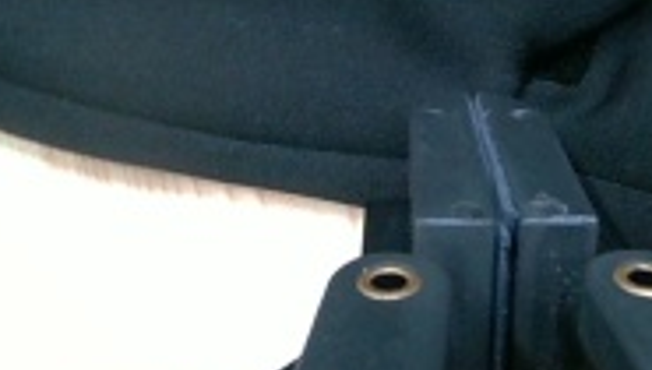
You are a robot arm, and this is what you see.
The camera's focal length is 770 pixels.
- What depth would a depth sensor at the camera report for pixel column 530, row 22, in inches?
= 4.2
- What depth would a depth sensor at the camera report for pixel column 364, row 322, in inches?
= 2.4
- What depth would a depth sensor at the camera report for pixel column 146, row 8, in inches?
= 4.8
